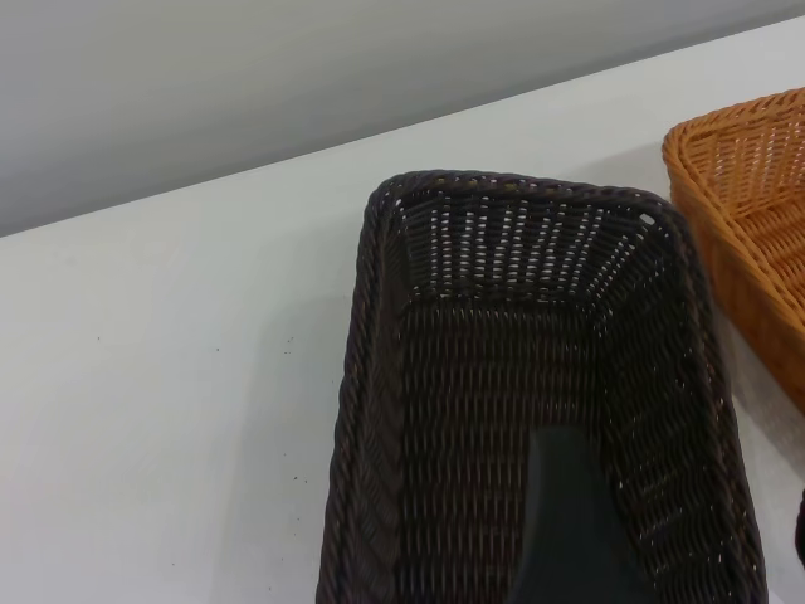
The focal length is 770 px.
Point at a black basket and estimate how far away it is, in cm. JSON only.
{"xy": [478, 378], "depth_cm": 50.6}
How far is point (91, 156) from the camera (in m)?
0.619
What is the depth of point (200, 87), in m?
0.609
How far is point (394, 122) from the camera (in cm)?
71.4
